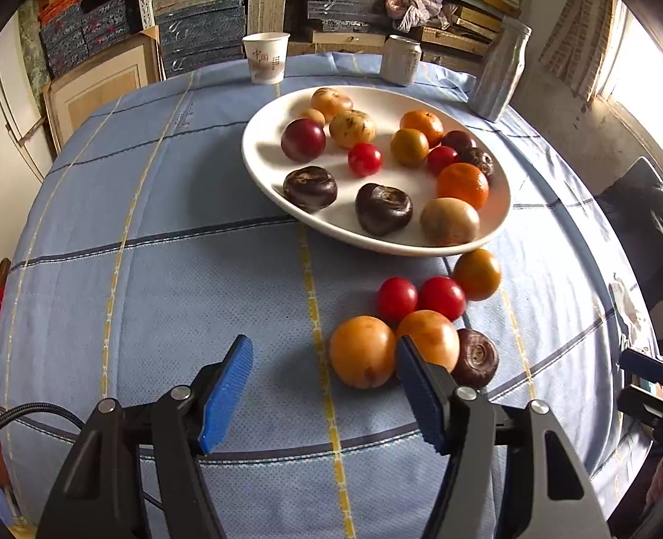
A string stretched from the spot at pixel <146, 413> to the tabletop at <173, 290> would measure 11.9cm.
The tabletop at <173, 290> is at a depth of 16.7cm.
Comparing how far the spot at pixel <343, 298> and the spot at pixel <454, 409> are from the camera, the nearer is the spot at pixel <454, 409>.
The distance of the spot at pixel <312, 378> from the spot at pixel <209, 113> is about 34.2cm.
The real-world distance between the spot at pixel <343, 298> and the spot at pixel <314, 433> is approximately 8.8cm.
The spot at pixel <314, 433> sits 13.4cm from the camera.
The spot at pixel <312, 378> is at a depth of 15.1cm.
